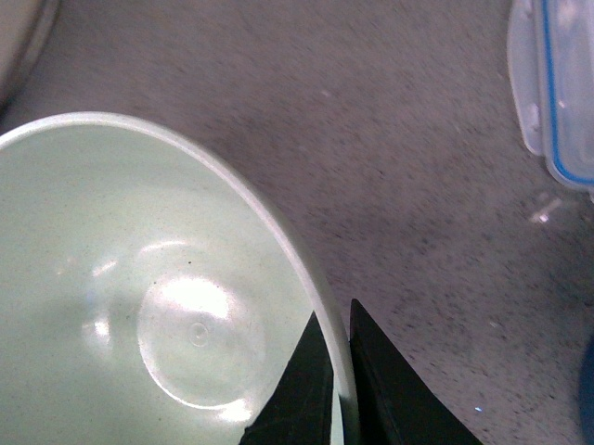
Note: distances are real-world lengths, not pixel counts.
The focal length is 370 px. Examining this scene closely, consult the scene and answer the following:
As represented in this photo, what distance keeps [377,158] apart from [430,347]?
5.77 inches

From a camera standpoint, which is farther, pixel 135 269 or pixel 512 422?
pixel 512 422

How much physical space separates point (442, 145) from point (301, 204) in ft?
0.390

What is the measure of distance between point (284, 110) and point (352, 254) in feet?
0.490

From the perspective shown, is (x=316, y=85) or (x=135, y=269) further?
(x=316, y=85)

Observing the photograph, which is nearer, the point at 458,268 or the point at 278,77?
the point at 458,268

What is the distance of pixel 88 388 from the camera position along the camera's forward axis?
0.477 ft

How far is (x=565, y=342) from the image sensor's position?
222 mm

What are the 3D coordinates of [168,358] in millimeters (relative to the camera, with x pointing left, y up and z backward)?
(51, -52, -145)

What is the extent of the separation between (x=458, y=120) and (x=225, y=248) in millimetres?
237

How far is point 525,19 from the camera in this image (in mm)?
306

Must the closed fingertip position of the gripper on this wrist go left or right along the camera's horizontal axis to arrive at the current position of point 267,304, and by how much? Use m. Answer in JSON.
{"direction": "left", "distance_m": 0.018}

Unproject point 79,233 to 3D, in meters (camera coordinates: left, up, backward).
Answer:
(0.081, -0.002, -0.137)

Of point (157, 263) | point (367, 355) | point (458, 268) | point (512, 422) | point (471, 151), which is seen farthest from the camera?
point (471, 151)

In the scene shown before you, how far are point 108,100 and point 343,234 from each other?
30.2cm

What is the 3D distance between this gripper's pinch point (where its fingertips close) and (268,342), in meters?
0.040

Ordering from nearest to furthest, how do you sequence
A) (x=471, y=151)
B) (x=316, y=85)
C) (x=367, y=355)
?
1. (x=367, y=355)
2. (x=471, y=151)
3. (x=316, y=85)

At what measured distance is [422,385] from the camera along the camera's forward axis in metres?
0.068

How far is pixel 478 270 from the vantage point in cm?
24.8

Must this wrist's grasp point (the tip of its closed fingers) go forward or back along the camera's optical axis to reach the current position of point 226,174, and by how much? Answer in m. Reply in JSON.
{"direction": "back", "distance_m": 0.026}

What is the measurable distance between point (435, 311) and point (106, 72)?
0.417 meters

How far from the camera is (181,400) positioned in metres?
0.144

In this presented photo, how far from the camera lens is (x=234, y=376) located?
0.137m

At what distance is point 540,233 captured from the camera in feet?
0.807

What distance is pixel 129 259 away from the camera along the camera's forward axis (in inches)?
5.73

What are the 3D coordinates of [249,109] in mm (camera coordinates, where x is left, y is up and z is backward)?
(45, 110, -345)

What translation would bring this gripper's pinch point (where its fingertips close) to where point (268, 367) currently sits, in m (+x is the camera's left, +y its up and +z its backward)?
(0.018, -0.028, -0.032)
